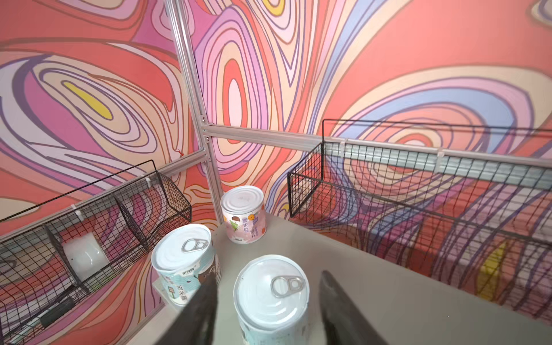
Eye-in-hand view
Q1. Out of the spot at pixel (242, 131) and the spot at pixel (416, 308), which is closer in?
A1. spot at pixel (416, 308)

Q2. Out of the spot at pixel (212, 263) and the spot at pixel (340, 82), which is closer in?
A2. spot at pixel (212, 263)

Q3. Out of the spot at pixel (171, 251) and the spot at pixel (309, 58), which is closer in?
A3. spot at pixel (171, 251)

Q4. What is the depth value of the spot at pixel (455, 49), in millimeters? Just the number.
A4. 288

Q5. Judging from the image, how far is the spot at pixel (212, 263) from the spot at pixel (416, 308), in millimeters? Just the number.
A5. 246

